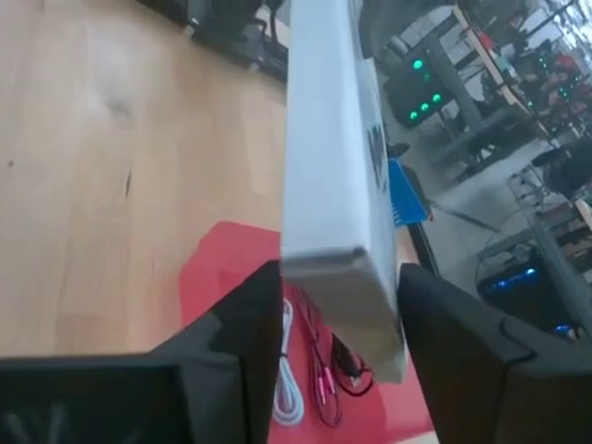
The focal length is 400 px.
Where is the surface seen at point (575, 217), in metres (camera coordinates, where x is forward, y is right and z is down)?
(3.070, 2.186, -0.033)

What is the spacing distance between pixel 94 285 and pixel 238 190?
19.8cm

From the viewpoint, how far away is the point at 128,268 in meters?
0.328

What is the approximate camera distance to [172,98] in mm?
459

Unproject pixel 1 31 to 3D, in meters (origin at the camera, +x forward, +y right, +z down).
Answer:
(0.352, -0.258, -0.167)

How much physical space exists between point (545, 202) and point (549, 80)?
109.3 cm

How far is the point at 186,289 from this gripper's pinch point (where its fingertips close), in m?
0.271

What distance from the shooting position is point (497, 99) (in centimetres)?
338.3

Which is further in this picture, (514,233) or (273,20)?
(514,233)

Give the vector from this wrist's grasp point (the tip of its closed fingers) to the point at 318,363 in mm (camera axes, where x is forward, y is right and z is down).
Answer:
(297, 11, 125)

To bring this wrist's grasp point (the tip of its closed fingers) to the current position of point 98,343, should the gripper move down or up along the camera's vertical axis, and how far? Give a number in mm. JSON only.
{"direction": "down", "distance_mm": 68}

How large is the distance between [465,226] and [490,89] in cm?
121.3

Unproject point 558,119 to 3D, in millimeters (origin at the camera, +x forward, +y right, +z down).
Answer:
(3428, 2291, -900)

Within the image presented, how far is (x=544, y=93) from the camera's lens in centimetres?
347.5

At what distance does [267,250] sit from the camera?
1.229 feet

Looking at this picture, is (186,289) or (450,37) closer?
(186,289)

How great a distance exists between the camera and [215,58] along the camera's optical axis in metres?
0.554

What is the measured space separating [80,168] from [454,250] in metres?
3.173

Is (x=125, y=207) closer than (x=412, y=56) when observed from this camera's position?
Yes

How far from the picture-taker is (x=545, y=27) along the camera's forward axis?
11.535 feet

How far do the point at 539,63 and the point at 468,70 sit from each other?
626 mm

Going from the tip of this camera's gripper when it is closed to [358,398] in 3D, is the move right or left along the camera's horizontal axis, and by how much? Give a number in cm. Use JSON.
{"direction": "right", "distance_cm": 5.4}

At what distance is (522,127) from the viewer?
3531mm

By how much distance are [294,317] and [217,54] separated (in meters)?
0.380

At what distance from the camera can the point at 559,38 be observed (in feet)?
11.362

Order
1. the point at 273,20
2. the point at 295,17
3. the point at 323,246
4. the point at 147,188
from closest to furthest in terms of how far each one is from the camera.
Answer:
1. the point at 323,246
2. the point at 295,17
3. the point at 147,188
4. the point at 273,20

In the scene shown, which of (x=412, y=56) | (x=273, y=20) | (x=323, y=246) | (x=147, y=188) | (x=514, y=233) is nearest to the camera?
(x=323, y=246)
